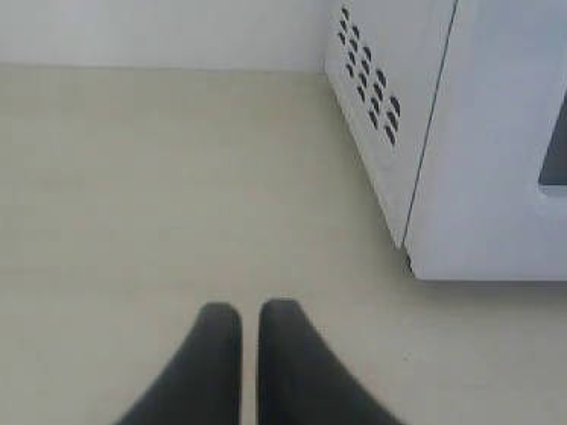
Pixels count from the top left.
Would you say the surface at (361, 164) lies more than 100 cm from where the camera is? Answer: No
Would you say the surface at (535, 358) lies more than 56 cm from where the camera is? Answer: No
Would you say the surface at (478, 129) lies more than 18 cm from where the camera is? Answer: Yes
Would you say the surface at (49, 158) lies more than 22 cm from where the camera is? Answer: Yes
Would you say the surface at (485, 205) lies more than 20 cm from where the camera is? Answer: Yes
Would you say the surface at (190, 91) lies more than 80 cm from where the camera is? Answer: No
